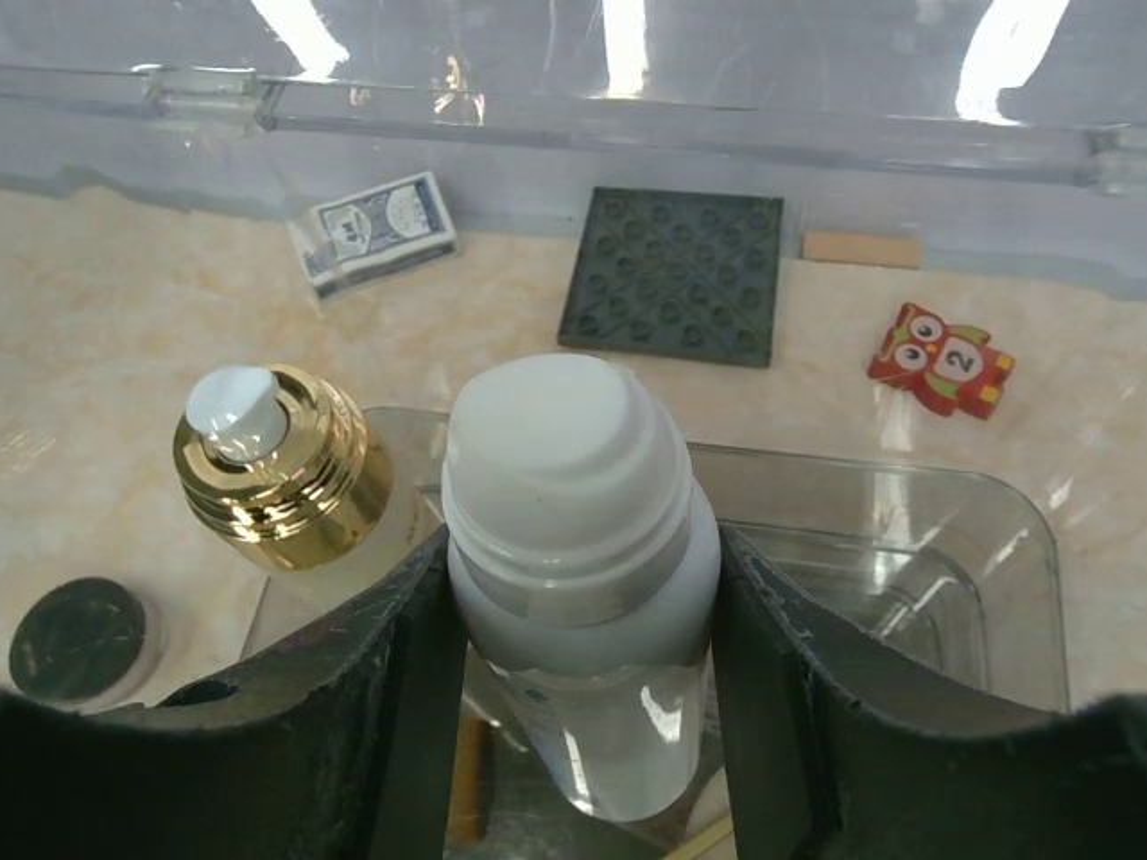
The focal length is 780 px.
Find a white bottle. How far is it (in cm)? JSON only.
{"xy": [579, 518], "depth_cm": 9.9}
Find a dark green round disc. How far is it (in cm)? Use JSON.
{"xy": [79, 636], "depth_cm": 38.0}
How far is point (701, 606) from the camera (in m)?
0.121
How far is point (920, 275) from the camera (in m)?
0.494
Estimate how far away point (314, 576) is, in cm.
18.1
